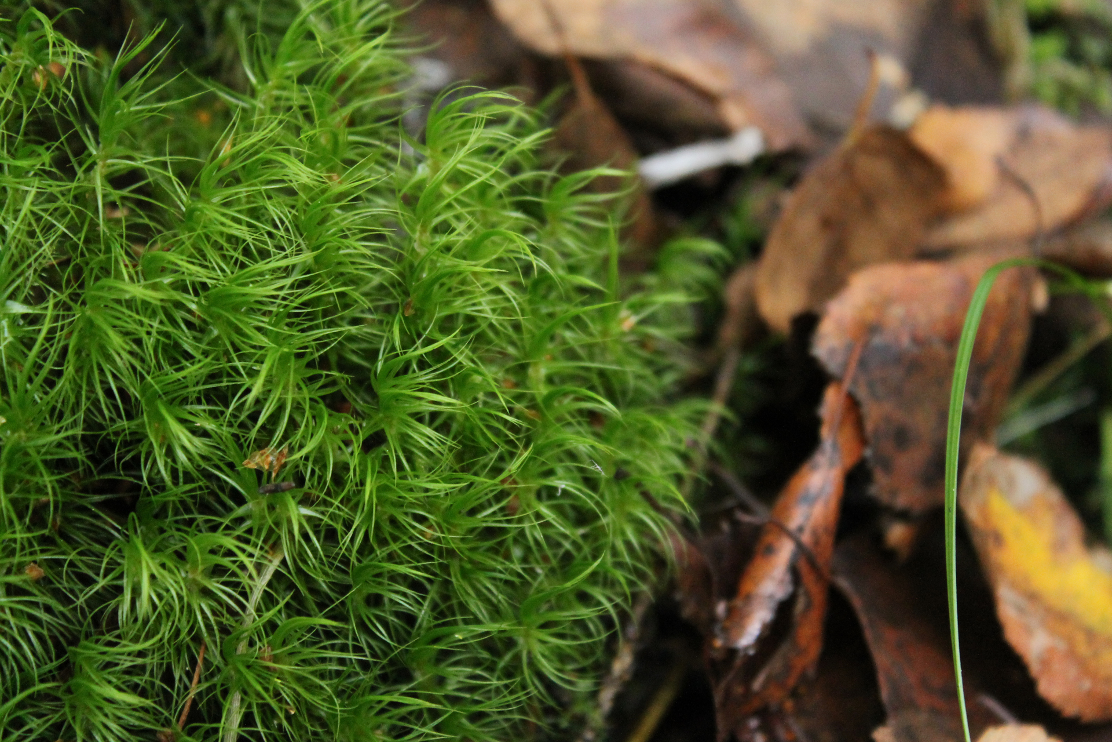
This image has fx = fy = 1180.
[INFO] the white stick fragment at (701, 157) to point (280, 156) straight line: 8.0 centimeters.
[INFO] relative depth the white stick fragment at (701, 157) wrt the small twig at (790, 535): 4.3 centimeters.
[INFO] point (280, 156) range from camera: 13.2 centimeters.
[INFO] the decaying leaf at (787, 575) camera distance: 14.6 centimeters.
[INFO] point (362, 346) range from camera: 13.6 centimeters.
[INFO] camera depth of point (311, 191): 13.4 centimeters.
